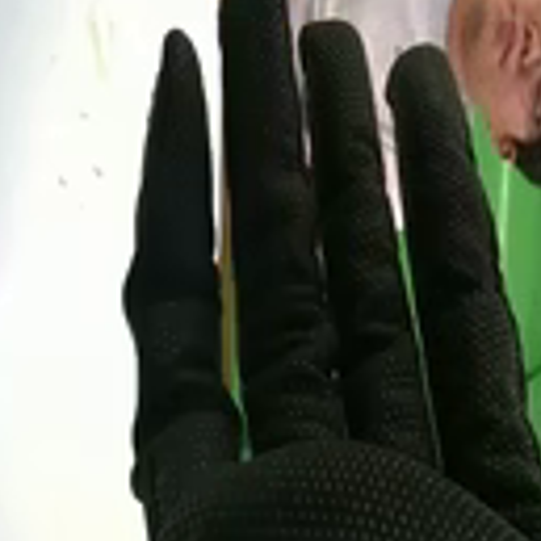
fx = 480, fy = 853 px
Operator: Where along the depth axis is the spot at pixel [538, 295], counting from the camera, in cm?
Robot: Its depth is about 140.5 cm.
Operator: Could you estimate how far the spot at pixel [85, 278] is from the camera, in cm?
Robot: About 29.3 cm from the camera.
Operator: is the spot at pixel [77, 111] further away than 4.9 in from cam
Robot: yes
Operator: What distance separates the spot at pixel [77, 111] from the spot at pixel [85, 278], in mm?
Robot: Roughly 54 mm in a straight line.
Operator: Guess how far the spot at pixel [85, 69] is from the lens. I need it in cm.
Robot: 28.1 cm.
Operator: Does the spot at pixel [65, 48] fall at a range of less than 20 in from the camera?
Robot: yes
